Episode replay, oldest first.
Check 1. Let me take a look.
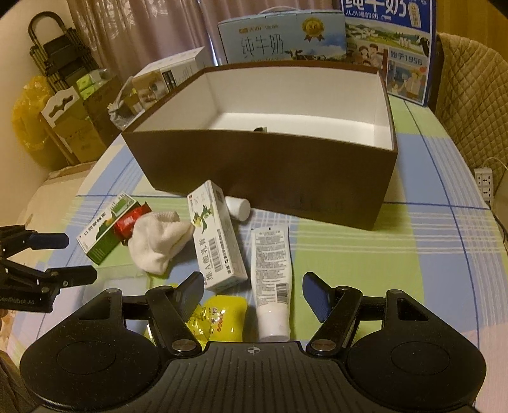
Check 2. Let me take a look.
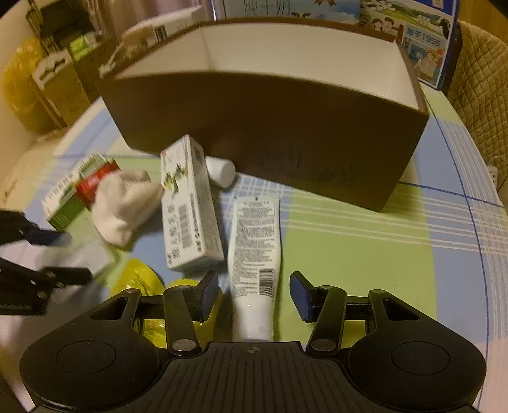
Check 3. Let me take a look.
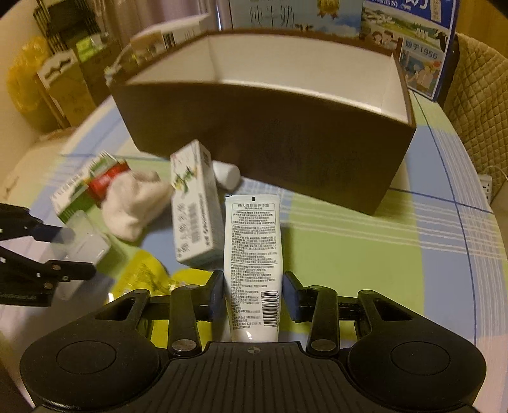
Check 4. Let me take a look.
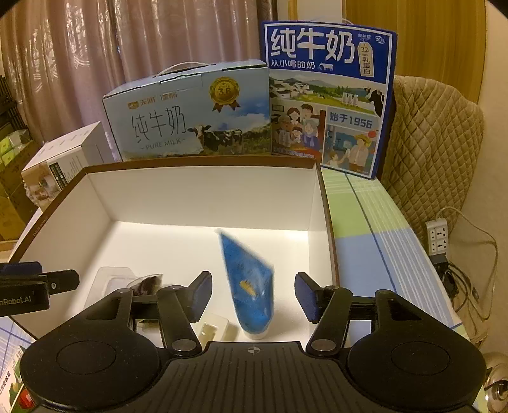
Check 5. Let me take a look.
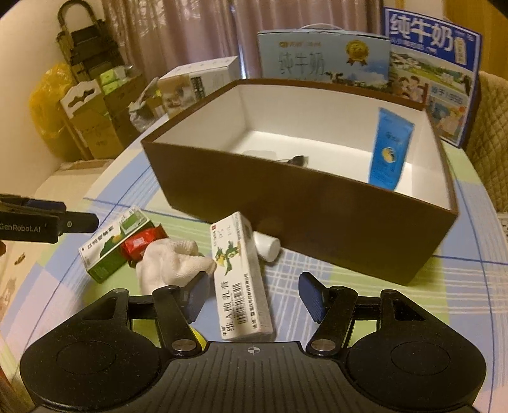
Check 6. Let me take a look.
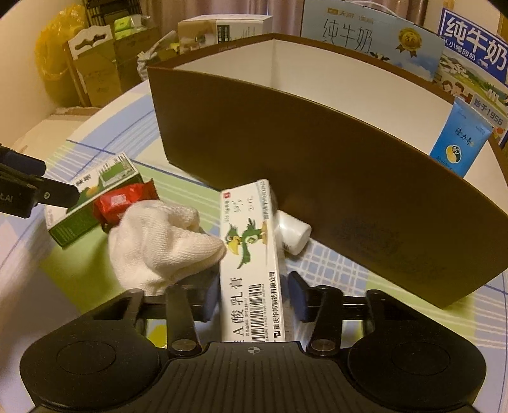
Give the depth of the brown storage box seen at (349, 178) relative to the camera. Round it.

roughly 14 centimeters

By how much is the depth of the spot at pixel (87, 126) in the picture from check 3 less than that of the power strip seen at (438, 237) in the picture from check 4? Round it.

16 centimeters

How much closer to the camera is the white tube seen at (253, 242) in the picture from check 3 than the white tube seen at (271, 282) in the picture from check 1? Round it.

7 centimeters

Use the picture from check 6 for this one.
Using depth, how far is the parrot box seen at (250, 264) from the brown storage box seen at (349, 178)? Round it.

roughly 8 centimeters

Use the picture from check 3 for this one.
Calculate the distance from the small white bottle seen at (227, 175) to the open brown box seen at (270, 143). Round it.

roughly 6 centimeters

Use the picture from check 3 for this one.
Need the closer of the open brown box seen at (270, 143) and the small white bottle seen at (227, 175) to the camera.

the open brown box

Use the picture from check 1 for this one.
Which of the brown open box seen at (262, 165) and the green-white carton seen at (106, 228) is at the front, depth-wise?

the brown open box

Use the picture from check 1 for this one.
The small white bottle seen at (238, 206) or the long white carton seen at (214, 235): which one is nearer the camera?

the long white carton

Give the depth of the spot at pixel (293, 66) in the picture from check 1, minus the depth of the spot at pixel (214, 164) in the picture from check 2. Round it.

12 centimeters

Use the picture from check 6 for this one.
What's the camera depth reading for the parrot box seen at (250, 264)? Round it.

roughly 15 centimeters

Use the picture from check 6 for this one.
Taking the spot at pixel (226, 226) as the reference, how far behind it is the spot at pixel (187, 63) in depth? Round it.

roughly 4 centimeters

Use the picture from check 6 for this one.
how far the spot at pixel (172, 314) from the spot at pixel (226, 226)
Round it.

roughly 10 centimeters

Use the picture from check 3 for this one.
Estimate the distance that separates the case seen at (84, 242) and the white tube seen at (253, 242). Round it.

roughly 17 centimeters

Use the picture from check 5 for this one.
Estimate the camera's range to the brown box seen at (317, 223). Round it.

roughly 21 centimeters

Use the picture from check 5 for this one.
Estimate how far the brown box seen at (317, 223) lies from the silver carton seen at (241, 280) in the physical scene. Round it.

roughly 9 centimeters

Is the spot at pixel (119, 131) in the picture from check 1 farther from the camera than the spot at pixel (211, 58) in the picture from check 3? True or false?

true

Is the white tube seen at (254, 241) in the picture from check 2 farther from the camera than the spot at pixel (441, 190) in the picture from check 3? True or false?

false

